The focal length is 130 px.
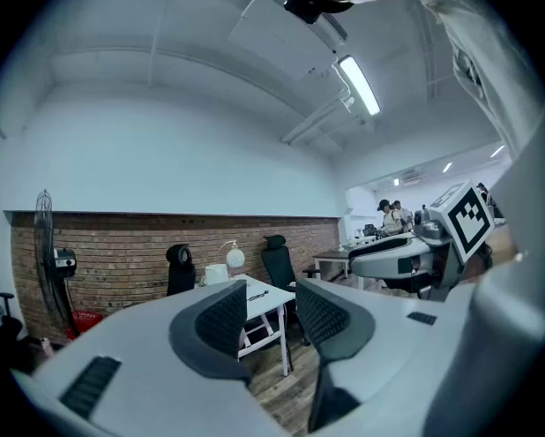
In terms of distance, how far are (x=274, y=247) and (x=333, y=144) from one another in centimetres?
285.7

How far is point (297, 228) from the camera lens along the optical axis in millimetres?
2186

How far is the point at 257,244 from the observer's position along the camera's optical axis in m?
1.658

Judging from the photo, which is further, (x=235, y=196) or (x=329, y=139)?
(x=329, y=139)

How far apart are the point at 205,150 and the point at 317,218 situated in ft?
7.347

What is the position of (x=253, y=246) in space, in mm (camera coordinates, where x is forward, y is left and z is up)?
(1614, 233, -349)

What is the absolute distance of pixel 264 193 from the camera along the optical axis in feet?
5.581

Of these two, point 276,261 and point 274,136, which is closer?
point 276,261

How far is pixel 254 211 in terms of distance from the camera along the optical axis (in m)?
1.567

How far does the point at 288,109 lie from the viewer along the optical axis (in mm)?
1827

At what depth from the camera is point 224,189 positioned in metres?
1.366

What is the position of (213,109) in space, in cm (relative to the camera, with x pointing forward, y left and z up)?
(137.5, 77.5, 143.5)

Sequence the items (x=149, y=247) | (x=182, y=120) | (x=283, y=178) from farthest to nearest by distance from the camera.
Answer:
1. (x=283, y=178)
2. (x=182, y=120)
3. (x=149, y=247)

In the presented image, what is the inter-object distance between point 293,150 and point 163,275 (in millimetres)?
2619

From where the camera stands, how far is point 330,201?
287.0cm

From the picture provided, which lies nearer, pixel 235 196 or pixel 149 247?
pixel 149 247

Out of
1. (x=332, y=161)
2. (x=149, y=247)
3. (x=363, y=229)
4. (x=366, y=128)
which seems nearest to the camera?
(x=149, y=247)

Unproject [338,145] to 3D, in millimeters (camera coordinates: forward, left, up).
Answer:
(2830, -1619, 1793)

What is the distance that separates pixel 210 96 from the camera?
134.8 centimetres

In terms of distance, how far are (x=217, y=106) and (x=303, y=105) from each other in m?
1.403

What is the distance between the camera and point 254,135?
174.9 cm

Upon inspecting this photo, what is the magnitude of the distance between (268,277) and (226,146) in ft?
5.750

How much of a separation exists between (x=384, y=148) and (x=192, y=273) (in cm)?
387.6
